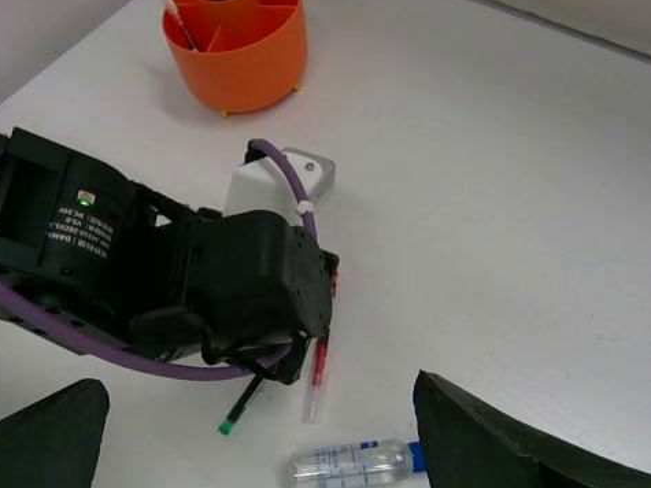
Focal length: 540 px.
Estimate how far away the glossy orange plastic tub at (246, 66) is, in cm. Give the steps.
Physical size ≈ 14.2 cm
Opposite edges: (170, 49), (306, 49)
Size in pixels = 306 - 170 = 136 px
Distance = focal length × physical size / size in pixels = 540 × 14.2 / 136 = 56.4 cm
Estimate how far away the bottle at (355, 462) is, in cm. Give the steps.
Physical size ≈ 3.1 cm
Opposite edges: (353, 444), (359, 487)
Size in pixels = √((359 - 353)² + (487 - 444)²) = 43 px
Distance = focal length × physical size / size in pixels = 540 × 3.1 / 43 = 38.9 cm
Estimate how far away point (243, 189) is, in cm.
35.7
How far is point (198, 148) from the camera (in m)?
0.60
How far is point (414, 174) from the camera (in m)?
0.54
